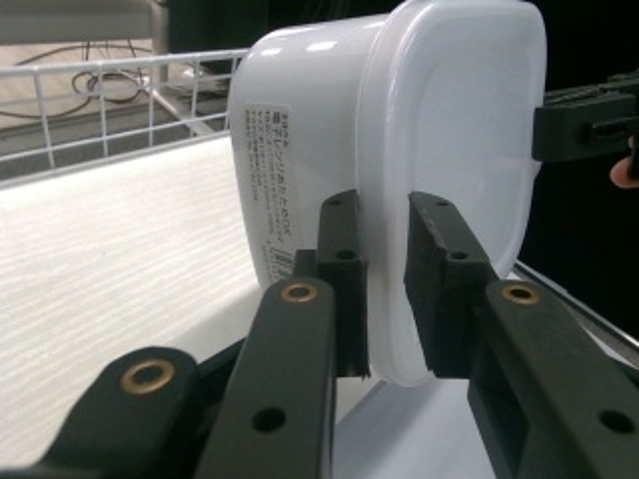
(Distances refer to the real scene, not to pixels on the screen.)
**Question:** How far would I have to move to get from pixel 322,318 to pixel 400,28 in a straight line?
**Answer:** ~3.5 inches

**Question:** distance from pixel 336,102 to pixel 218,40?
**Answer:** ~72.1 inches

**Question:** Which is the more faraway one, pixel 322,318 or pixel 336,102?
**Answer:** pixel 336,102

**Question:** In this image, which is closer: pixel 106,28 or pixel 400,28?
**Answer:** pixel 400,28

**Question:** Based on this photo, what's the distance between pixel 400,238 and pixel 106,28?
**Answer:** ~70.0 inches

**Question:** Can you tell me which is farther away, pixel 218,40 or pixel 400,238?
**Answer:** pixel 218,40

